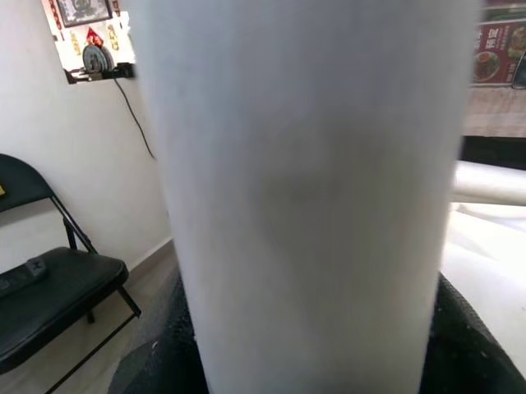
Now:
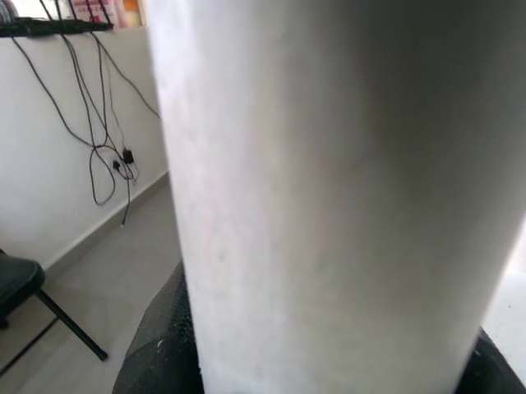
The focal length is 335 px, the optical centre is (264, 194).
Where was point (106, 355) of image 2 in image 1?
hidden
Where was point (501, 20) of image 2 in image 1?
out of view
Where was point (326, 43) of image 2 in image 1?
out of view
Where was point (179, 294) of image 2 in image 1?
on the gripper
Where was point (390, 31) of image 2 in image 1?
out of view
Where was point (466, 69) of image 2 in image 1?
out of view
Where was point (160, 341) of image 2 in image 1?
on the gripper
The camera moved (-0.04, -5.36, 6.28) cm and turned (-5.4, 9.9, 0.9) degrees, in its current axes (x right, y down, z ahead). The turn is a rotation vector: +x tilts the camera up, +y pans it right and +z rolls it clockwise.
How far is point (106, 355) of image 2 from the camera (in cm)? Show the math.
Match in image 1: hidden, so can't triangulate
Depth ≈ 92.4 cm
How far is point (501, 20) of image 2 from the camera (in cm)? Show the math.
Match in image 1: out of view, so can't triangulate
Depth ≈ 4.4 cm
